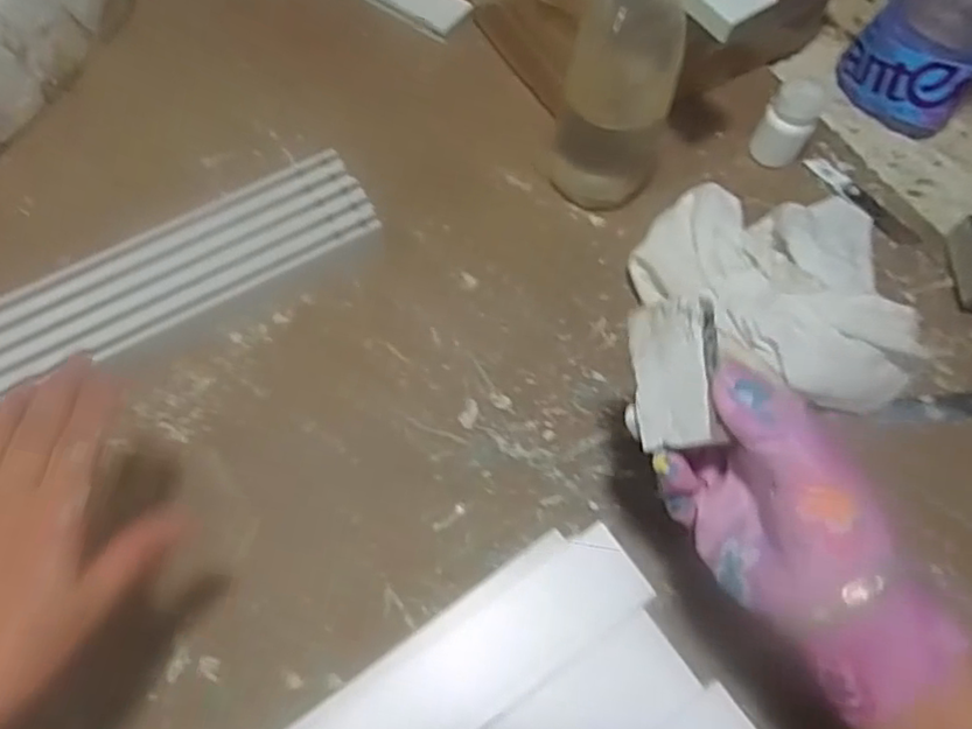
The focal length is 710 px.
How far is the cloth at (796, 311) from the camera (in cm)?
49.4
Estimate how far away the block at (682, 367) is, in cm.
34.0
